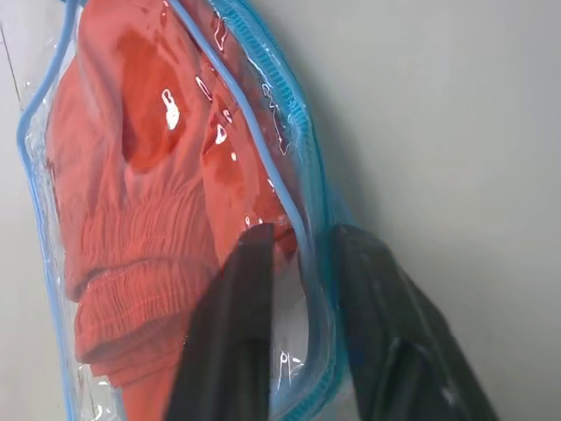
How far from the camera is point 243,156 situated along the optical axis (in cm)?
10.3

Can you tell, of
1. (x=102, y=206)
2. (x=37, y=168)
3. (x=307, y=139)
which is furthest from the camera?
(x=37, y=168)

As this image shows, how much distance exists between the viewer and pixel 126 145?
13.6 centimetres

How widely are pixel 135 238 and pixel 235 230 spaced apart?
0.155 feet

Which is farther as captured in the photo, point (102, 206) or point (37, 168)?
point (37, 168)

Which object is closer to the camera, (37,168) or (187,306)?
(187,306)

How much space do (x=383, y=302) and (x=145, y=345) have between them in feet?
0.315

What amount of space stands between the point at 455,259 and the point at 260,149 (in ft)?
0.197

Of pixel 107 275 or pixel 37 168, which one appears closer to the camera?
pixel 107 275

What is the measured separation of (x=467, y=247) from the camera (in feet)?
0.290

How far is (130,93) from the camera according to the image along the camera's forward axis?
137 mm

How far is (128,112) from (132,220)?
44mm

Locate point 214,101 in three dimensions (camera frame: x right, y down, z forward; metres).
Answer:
(-0.021, -0.036, 0.112)

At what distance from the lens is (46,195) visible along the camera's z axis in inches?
7.51

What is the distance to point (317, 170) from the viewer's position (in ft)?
0.315

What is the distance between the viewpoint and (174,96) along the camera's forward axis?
125 mm

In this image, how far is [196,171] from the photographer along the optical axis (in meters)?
0.119

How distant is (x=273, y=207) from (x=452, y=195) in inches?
1.89

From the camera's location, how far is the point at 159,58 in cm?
12.9

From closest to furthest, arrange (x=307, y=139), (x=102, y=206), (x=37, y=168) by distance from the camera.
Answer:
(x=307, y=139) < (x=102, y=206) < (x=37, y=168)

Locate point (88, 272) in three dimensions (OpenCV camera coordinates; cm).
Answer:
(-7.5, 2.3, 13.3)

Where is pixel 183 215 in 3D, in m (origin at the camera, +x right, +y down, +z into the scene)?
(-0.034, 0.001, 0.121)

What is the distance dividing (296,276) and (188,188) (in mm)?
53
